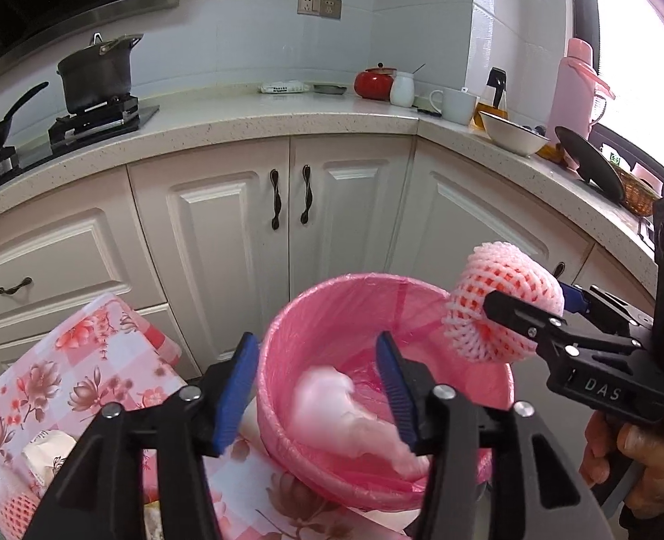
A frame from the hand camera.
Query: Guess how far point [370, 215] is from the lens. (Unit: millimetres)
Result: 673 millimeters
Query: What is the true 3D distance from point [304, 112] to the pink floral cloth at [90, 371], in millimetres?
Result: 502 millimeters
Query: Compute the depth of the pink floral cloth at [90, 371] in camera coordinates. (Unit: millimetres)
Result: 231 millimeters
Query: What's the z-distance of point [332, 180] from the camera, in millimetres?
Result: 564 millimeters
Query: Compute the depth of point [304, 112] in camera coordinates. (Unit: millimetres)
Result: 423 millimeters
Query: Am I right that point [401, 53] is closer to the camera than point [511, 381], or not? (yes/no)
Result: no
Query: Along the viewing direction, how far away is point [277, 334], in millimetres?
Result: 247 millimeters
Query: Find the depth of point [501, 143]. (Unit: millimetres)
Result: 404 millimeters
